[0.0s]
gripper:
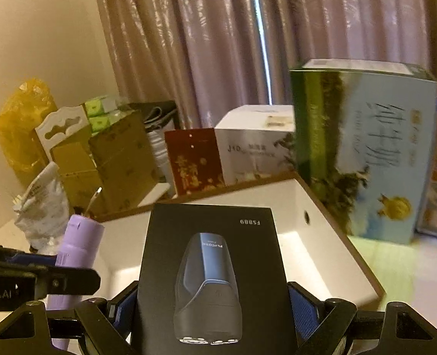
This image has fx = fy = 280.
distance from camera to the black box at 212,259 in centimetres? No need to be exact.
13 centimeters.
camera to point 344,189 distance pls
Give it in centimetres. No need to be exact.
41 centimeters.
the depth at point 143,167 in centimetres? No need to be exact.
136 centimeters.
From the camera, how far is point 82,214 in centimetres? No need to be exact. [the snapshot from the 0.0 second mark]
112 centimeters.
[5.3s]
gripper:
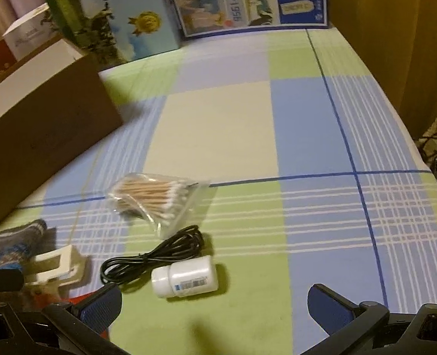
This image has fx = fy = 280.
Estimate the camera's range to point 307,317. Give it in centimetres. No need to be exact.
18 centimeters.
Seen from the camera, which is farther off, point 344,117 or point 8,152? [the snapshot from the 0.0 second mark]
Point 8,152.
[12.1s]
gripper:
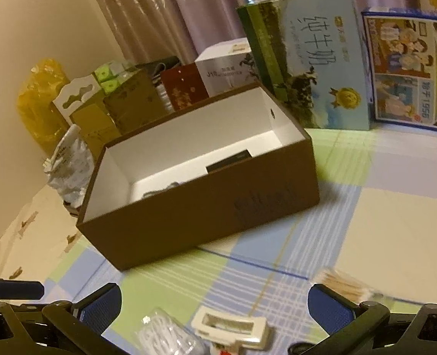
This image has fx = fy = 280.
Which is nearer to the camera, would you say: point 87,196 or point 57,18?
Point 87,196.
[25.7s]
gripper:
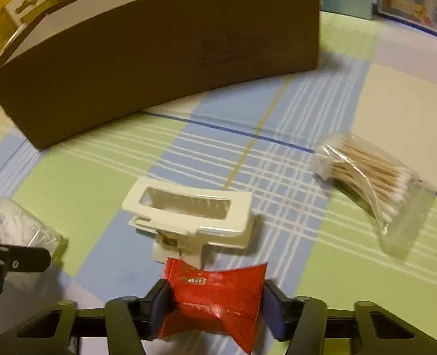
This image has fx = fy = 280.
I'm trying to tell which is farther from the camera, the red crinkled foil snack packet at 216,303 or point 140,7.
Point 140,7.
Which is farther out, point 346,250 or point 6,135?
Point 6,135.
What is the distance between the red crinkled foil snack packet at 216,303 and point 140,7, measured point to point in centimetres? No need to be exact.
23 centimeters.
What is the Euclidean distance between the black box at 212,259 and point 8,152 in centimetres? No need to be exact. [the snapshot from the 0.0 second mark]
156 centimeters.
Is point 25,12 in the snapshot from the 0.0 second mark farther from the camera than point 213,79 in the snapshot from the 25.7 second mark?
Yep.
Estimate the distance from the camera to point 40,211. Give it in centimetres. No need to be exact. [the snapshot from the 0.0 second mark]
98 centimeters.
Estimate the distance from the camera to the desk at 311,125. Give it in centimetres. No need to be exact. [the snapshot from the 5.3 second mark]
31 centimeters.
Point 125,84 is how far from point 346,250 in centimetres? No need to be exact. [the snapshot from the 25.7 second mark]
24 centimeters.
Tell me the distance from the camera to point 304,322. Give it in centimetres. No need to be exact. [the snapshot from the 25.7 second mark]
8 centimeters.
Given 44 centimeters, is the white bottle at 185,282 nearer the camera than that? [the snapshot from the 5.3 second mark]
Yep.
